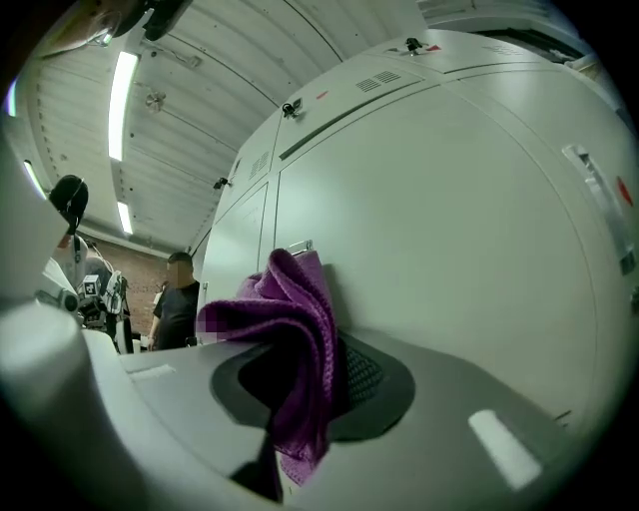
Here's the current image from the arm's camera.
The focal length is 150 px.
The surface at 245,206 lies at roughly 280 millimeters from the camera.
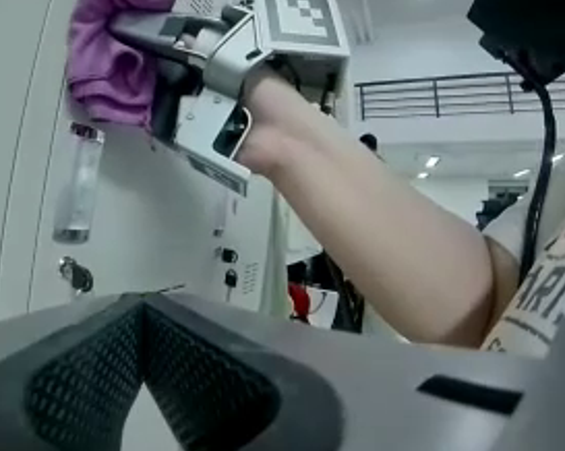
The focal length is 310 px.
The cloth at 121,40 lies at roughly 201 millimeters from the camera.
